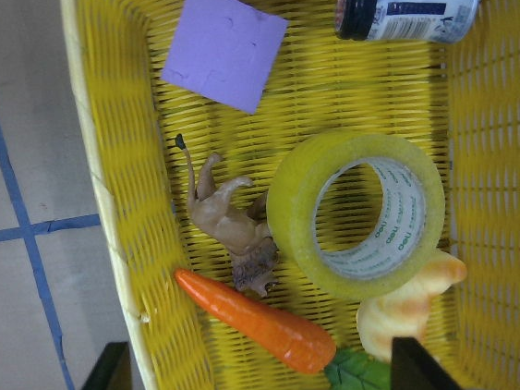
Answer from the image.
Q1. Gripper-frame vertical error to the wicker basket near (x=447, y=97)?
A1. Shift 11.3 cm up.

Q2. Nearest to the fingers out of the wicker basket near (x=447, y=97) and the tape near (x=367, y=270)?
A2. It's the tape that's closer.

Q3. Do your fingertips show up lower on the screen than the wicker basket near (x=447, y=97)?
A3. Yes.

